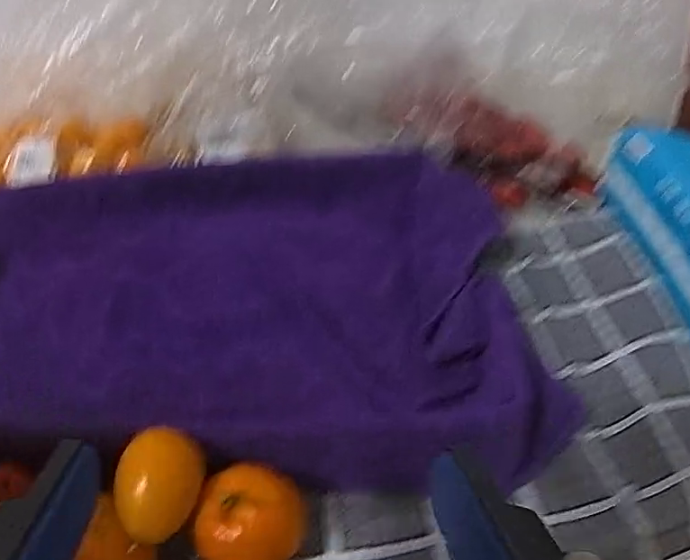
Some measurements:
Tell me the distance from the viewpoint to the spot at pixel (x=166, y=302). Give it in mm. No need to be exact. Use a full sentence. Measured from the camera, the spot at pixel (x=166, y=302) is 298 mm away.
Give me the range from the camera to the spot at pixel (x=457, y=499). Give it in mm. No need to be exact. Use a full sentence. From where the picture was taken, the spot at pixel (x=457, y=499) is about 99 mm away.
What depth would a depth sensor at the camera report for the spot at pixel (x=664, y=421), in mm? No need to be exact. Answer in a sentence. The distance between the camera and the spot at pixel (x=664, y=421) comes out to 233 mm.
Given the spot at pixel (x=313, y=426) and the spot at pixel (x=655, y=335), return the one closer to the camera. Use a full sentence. Of the spot at pixel (x=313, y=426) and the spot at pixel (x=655, y=335), the camera is closer to the spot at pixel (x=313, y=426).
